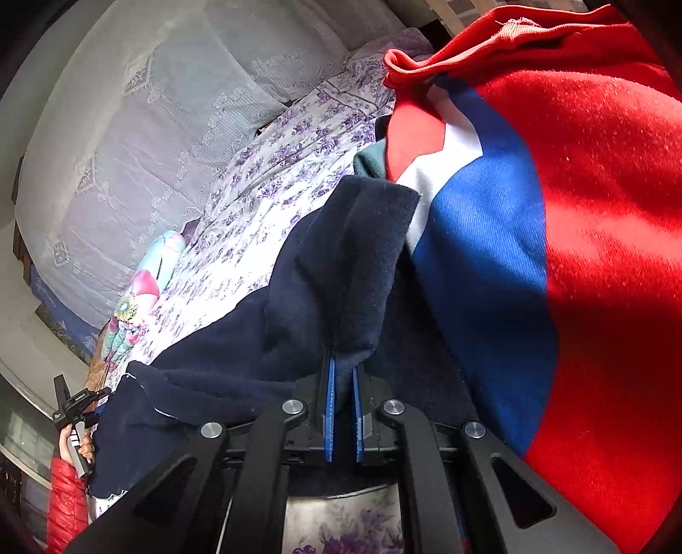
Q1. Which of the point near (323, 277) and the spot at (196, 226) is at the front, depth-wise?
A1. The point near (323, 277) sits closer.

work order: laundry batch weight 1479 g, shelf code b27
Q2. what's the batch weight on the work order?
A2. the batch weight is 1479 g.

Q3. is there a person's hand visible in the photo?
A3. yes, there's a hand at the left side.

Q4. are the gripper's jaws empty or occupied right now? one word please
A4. occupied

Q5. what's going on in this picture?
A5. a gripper is pinching a dark navy piece of fabric on a bed with a floral cover, next to a red, blue and white cloth, while another gripper is held by someone in a red sleeve on the left.

